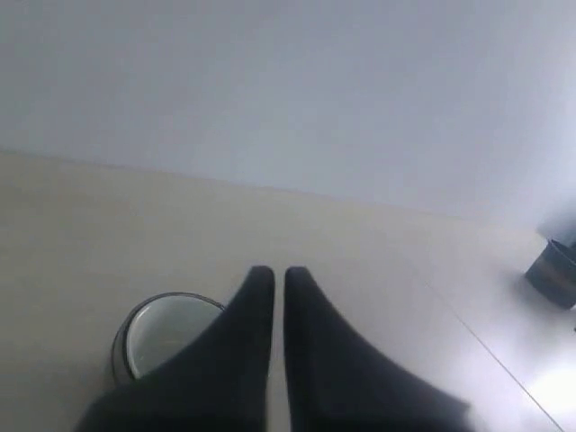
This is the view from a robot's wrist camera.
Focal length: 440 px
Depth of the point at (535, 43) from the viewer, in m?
I'd estimate 0.942 meters.
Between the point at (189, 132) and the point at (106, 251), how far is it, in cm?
About 25.8 centimeters, straight-line.
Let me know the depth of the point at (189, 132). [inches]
Somewhere near 28.7 inches.
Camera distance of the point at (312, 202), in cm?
Approximately 98.0 centimeters.
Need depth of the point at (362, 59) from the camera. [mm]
767 millimeters or so.
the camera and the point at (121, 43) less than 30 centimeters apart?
no
